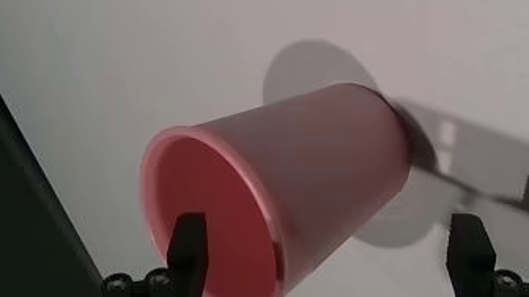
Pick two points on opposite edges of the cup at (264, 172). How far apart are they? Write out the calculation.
True size ≈ 5.5 cm
Edge pixels: (215, 121), (336, 247)
Apparent size = √((336 − 215)² + (247 − 121)²) = 175 px
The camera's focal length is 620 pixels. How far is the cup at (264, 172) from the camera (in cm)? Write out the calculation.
Depth = focal length × true size / apparent size = 620 × 5.5 / 175 = 19.5 cm
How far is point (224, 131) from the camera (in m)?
0.185
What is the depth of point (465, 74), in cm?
21.1
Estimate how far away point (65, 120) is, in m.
0.428
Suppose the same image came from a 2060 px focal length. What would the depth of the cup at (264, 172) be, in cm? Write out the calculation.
Depth = focal length × true size / apparent size = 2060 × 5.5 / 175 = 64.7 cm
